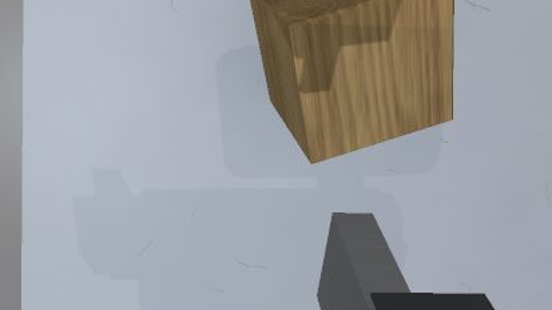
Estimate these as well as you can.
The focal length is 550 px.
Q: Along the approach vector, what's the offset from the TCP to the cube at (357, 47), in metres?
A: 0.05
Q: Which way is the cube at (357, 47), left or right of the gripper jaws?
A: right
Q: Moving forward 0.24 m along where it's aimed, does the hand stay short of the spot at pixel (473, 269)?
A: No
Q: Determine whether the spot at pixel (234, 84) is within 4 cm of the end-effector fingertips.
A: No
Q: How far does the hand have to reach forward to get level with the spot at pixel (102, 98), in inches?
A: 3
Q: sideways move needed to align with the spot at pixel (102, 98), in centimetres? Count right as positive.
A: -2
